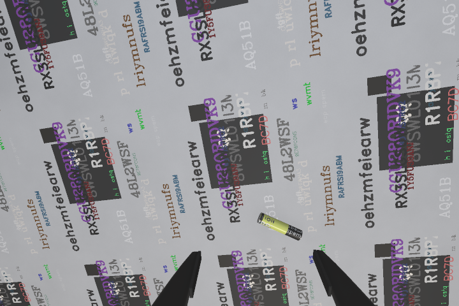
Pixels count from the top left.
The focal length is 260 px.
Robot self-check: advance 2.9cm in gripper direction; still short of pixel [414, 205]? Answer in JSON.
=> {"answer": true}
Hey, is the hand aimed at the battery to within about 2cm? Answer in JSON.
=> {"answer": false}
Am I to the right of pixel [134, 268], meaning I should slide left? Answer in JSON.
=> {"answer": true}
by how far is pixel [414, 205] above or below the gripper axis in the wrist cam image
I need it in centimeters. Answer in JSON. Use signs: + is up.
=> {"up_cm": 0.6}
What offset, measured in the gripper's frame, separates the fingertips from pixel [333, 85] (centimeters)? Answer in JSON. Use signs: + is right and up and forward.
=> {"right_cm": 6.8, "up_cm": 11.4, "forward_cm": 7.3}
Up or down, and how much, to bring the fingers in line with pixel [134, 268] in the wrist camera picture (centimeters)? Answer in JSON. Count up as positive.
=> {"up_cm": -8.5}
